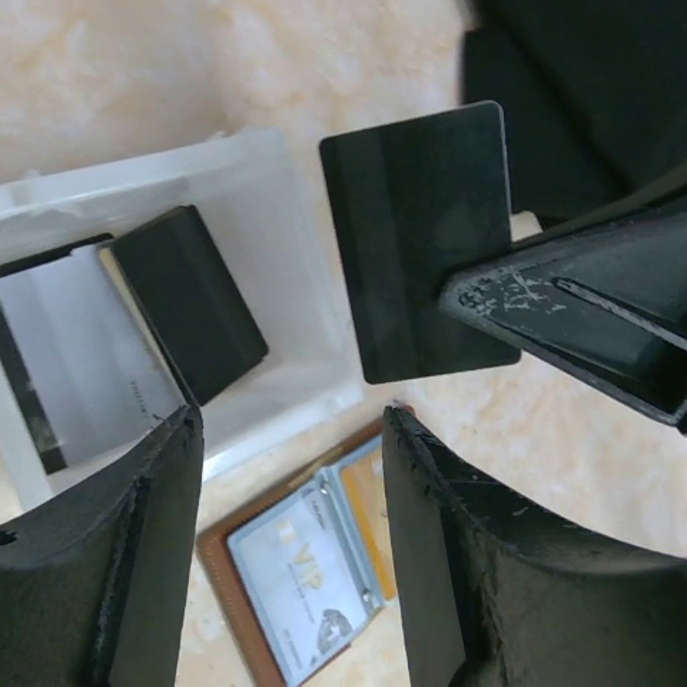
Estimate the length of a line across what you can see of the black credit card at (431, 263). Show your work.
Real span ≈ 8.2 cm
Edges: (409, 120), (448, 372)
Span in pixels = √((448 − 409)² + (372 − 120)²) = 255 px
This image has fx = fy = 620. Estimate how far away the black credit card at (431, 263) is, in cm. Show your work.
Distance = focal length × real span / span in pixels = 620 × 8.2 / 255 = 19.9 cm
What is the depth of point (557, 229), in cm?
19.6
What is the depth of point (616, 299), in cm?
18.6
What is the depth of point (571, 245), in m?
0.18
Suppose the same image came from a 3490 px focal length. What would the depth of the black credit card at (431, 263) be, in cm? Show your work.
Distance = focal length × real span / span in pixels = 3490 × 8.2 / 255 = 112.2 cm
